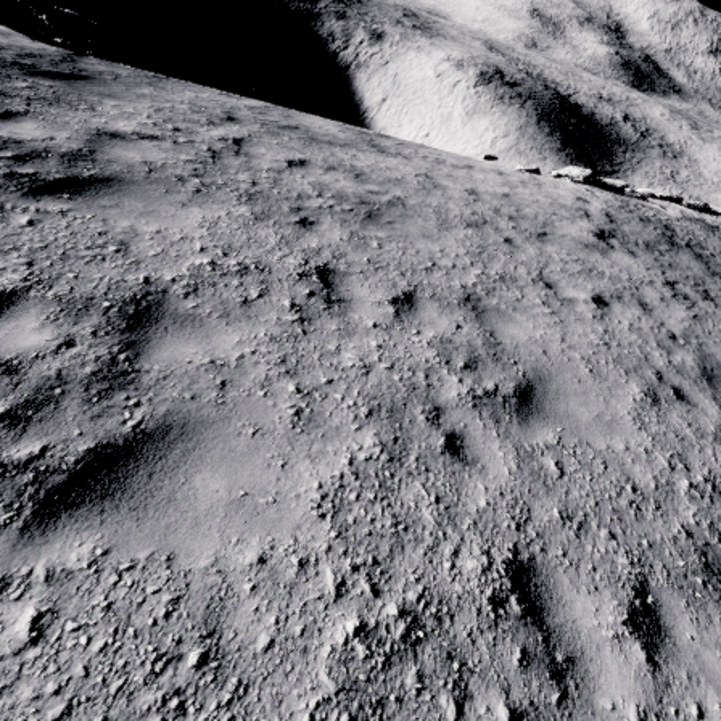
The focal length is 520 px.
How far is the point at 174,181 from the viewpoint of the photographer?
23.5ft

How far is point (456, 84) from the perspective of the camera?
75.3m

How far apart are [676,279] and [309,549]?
10.9 m

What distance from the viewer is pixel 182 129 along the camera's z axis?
869 cm

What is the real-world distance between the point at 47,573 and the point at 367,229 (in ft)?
19.6

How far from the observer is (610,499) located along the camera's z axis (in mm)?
4825

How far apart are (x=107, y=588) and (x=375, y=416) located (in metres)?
2.37

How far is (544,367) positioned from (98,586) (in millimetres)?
5030

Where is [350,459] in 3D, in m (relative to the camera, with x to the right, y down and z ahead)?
(-0.06, 0.79, 4.35)

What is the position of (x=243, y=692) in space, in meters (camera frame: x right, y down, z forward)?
(-0.59, 1.74, 2.97)

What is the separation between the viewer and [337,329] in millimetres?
5657

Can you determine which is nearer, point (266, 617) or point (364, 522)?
point (266, 617)

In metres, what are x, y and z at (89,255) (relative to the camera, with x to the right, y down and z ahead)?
(-2.65, -1.08, 5.42)

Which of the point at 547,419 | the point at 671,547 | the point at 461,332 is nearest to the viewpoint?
the point at 671,547

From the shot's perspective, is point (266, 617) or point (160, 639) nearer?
point (160, 639)

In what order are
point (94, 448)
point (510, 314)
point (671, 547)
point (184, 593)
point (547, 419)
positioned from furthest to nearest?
point (510, 314) → point (547, 419) → point (671, 547) → point (94, 448) → point (184, 593)

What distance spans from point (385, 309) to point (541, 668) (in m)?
3.96

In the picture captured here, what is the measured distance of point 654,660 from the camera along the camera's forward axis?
3.69m

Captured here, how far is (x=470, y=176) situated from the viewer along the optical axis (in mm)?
12436

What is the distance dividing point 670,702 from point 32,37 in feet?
56.6

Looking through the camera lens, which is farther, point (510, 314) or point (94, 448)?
point (510, 314)

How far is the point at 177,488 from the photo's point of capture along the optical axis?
3.76m

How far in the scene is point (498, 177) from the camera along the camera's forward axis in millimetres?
13541
